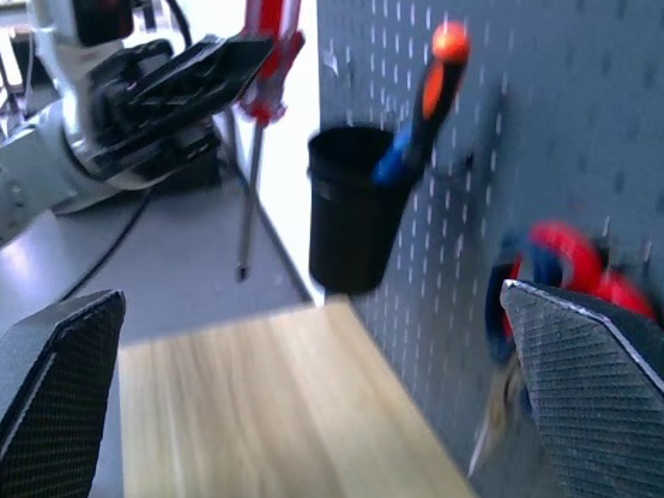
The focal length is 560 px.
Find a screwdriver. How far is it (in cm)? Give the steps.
Location: (405, 161)
Endpoints: (393, 182), (462, 26)
Apparent size = √((462 − 393)² + (182 − 26)²) = 171 px
True size ≈ 9.9 cm
Distance = focal length × true size / apparent size = 560 × 9.9 / 171 = 32.4 cm
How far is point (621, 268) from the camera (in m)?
0.269
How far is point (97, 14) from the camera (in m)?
0.278
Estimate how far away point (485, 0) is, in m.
0.325
